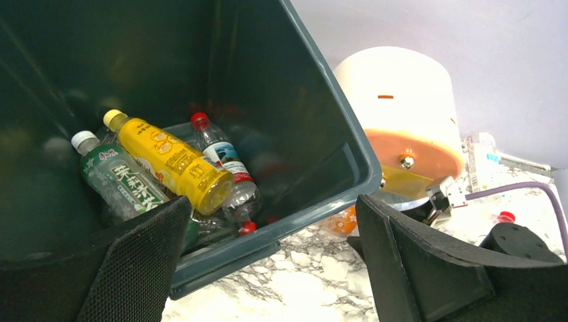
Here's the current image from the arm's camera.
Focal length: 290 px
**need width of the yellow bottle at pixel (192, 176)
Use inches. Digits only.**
2.3

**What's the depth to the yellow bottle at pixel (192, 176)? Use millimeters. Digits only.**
364

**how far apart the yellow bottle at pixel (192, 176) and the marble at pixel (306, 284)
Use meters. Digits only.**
0.292

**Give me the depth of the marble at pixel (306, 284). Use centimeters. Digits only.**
51.3

